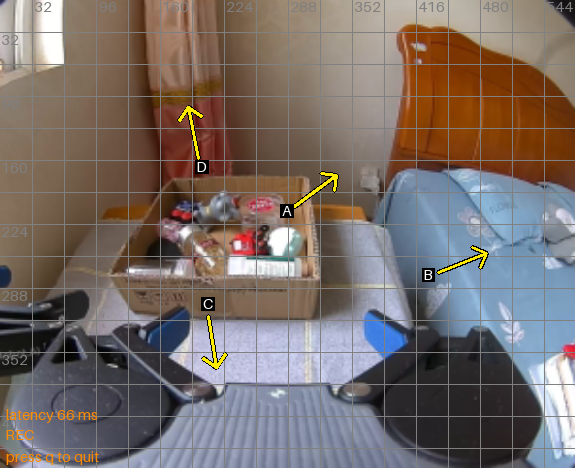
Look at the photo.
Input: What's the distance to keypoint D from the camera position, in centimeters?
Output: about 73.1 centimeters
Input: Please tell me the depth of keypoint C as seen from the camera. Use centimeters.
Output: about 27.6 centimeters
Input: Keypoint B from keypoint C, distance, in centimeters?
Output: about 74.4 centimeters
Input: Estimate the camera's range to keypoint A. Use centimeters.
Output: about 125.3 centimeters
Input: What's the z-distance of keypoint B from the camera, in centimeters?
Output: about 61.9 centimeters
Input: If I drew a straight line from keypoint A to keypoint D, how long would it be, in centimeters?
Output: about 75.5 centimeters
